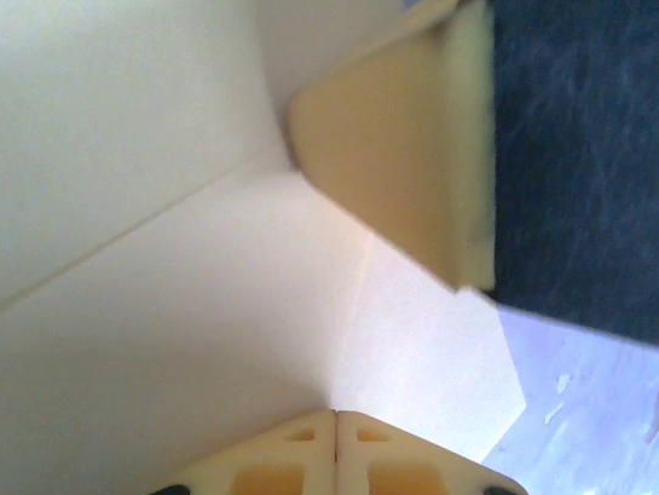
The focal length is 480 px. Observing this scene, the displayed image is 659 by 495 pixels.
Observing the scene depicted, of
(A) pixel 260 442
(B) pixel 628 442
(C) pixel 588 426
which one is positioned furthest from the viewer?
(B) pixel 628 442

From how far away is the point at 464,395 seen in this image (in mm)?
119

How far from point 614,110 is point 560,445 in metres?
0.140

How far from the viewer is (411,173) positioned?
0.194 ft

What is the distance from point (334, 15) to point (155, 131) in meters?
0.038

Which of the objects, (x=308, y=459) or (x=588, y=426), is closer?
(x=308, y=459)

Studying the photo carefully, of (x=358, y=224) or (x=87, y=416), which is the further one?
(x=358, y=224)

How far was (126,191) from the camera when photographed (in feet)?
0.220

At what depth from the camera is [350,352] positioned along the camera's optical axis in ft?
0.311

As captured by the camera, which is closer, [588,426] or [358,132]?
[358,132]

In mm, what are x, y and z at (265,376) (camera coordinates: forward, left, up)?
(84, 11, -23)

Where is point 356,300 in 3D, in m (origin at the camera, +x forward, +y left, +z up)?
(0.094, -0.005, -0.011)

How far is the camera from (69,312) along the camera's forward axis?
6.5cm

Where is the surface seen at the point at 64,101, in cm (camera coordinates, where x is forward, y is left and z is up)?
(6.1, 3.4, 1.9)

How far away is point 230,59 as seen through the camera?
7.4 cm

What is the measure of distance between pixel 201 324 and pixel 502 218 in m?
0.048

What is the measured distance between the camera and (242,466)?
70 mm

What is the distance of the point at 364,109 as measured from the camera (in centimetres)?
6.1

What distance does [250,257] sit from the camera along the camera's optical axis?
80 millimetres

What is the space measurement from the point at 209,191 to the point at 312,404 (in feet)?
0.148

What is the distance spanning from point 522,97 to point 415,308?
0.063m

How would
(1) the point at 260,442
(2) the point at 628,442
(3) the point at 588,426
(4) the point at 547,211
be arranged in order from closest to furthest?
1. (4) the point at 547,211
2. (1) the point at 260,442
3. (3) the point at 588,426
4. (2) the point at 628,442

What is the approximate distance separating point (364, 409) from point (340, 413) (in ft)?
0.039
